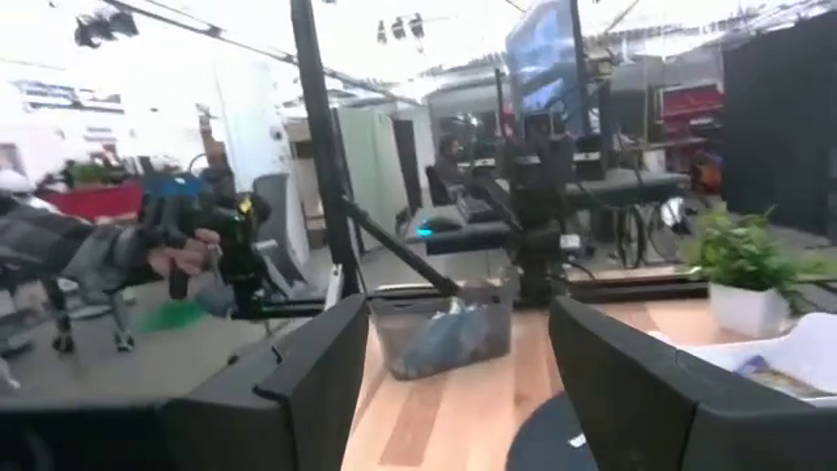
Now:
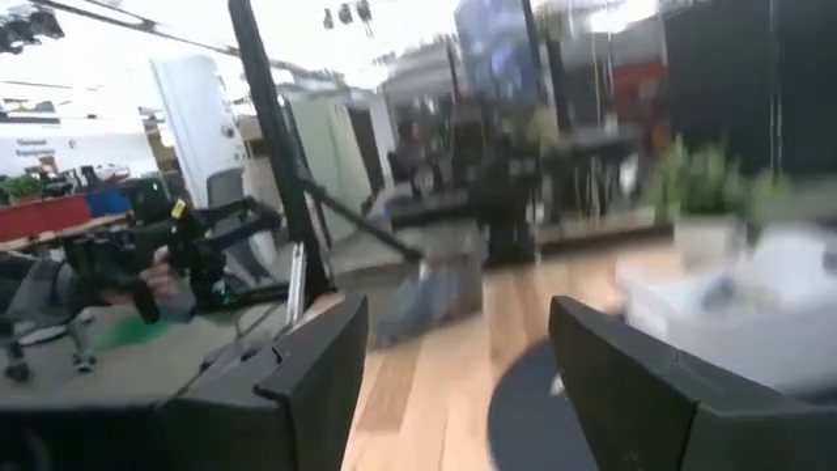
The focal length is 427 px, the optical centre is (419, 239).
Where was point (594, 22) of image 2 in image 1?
[648, 47]
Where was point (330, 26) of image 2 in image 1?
[383, 41]
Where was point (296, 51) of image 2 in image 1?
[348, 60]
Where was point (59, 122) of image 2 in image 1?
[124, 113]
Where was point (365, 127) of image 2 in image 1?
[407, 138]
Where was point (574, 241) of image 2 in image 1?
[608, 286]
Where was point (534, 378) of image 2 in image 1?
[555, 427]
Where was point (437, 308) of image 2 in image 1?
[465, 343]
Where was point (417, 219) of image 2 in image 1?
[452, 246]
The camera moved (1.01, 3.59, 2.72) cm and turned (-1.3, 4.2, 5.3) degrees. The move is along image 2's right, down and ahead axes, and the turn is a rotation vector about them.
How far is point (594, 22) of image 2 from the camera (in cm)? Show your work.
Match in image 1: (648, 47)
Lens distortion: small
Corrected for the turn = (648, 47) rotated by (1.3, -4.2, -5.3) degrees = (593, 24)
Parallax in y = 24 − 22 = 2 px, too small to triangulate
Depth by eye ≈ 427.3 cm
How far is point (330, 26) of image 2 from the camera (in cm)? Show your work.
Match in image 1: (383, 41)
Lens distortion: small
Corrected for the turn = (383, 41) rotated by (1.3, -4.2, -5.3) degrees = (332, 33)
Parallax in y = 33 − 26 = 7 px, too small to triangulate
Depth by eye ≈ 445.7 cm
